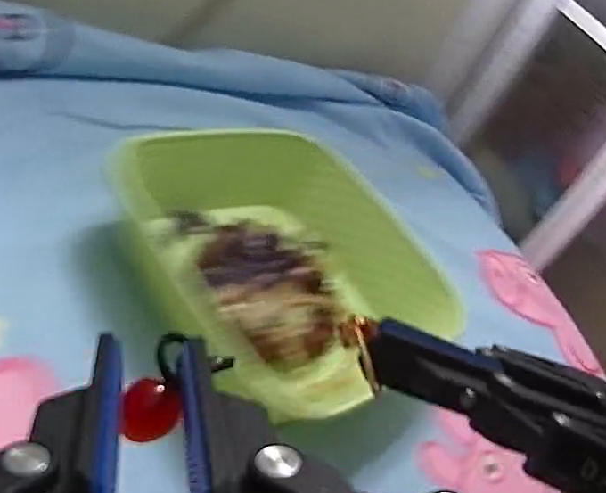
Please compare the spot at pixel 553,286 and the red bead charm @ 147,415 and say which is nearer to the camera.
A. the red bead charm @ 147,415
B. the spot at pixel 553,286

A.

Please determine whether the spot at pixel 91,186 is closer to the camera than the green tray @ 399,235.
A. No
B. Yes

B.

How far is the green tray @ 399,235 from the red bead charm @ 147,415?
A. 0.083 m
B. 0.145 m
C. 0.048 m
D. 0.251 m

D.

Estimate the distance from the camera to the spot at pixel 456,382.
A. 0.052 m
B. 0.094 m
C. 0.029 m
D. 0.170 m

D.

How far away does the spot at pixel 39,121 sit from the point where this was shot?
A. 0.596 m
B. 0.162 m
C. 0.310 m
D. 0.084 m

C.

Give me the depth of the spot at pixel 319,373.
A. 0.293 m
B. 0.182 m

A.

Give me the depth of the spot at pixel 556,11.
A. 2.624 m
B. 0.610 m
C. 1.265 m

B.

